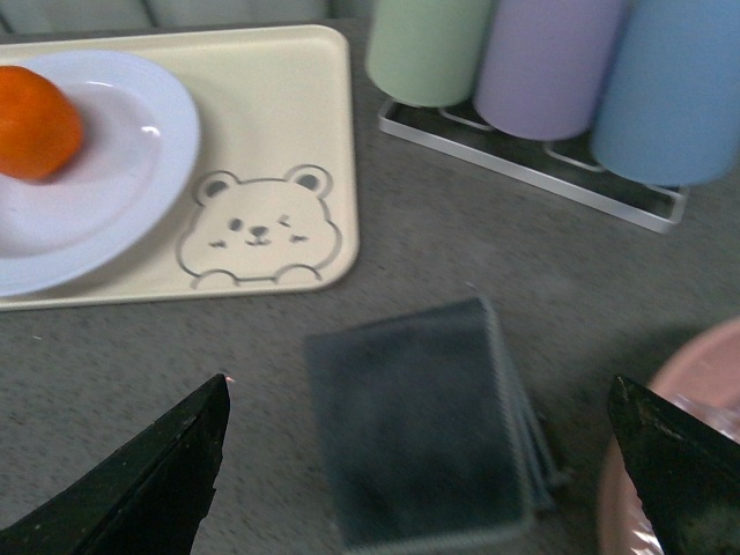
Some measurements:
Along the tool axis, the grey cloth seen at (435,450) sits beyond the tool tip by 3.7 in.
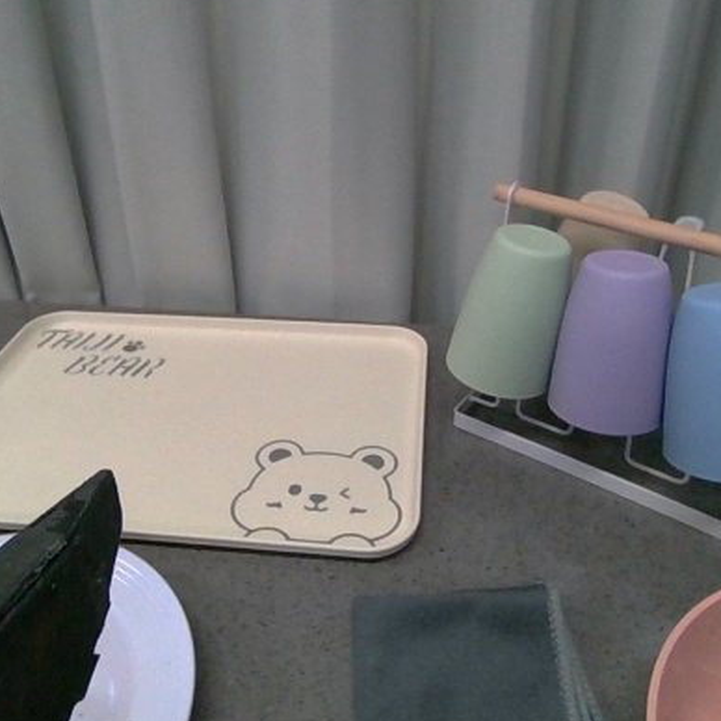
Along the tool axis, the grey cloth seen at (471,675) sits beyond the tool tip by 6.4 in.
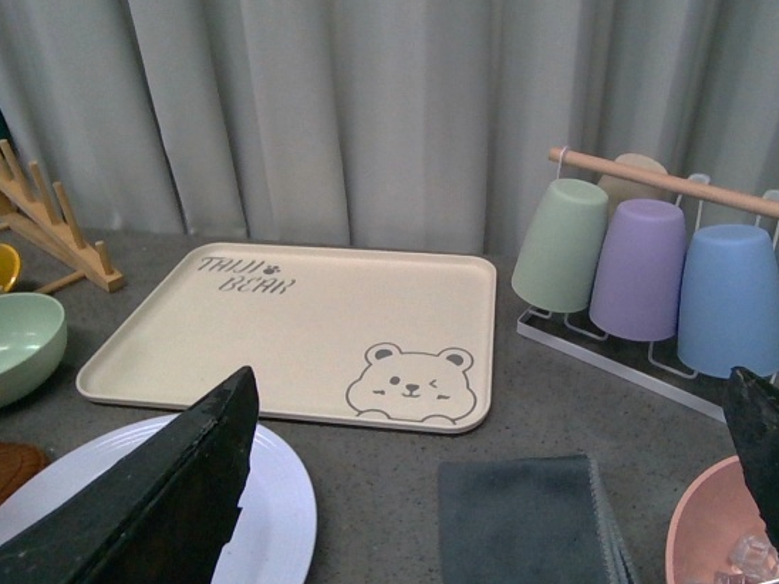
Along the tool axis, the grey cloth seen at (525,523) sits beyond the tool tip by 6.4 in.
